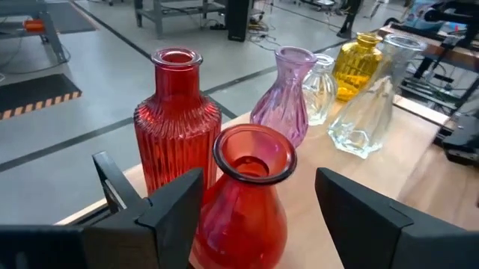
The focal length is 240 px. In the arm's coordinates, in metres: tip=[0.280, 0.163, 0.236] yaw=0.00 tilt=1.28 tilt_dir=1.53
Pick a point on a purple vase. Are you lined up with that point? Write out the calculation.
Purple vase: at (284, 101)
Spot straight below the gripper: (257, 203)
Gap right in the picture ≈ 0.033 m
Gap up in the picture ≈ 0.121 m
Picture right, in the arm's axes = (cos(yaw), sin(yaw)) = (cos(0.00), sin(0.00)) = (1.000, 0.000)
Picture up, in the arm's axes = (-sin(yaw), cos(yaw)) = (0.000, 1.000)
Move = gap right × picture right + gap up × picture up = 0.033 × (1.000, 0.000) + 0.121 × (0.000, 1.000) = (0.033, 0.121) m
Goal = tip + move = (0.280, 0.163) + (0.033, 0.121) = (0.313, 0.284) m
Distance to move = √(0.033² + 0.121²) = 0.125 m
Lined up (within 0.02 m)? 0.125 ≥ 0.02, so no
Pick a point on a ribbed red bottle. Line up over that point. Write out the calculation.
Ribbed red bottle: at (174, 112)
Spot straight below the gripper: (257, 203)
Gap right in the picture ≈ -0.050 m
Gap up in the picture ≈ 0.052 m
Picture right, in the arm's axes = (cos(yaw), sin(yaw)) = (cos(0.00), sin(0.00)) = (1.000, 0.000)
Picture up, in the arm's axes = (-sin(yaw), cos(yaw)) = (0.000, 1.000)
Move = gap right × picture right + gap up × picture up = -0.050 × (1.000, 0.000) + 0.052 × (0.000, 1.000) = (-0.050, 0.052) m
Goal = tip + move = (0.280, 0.163) + (-0.050, 0.052) = (0.230, 0.215) m
Distance to move = √((-0.050)² + 0.052²) = 0.072 m
Already lined up (within 0.02 m)? 0.072 ≥ 0.02, so no
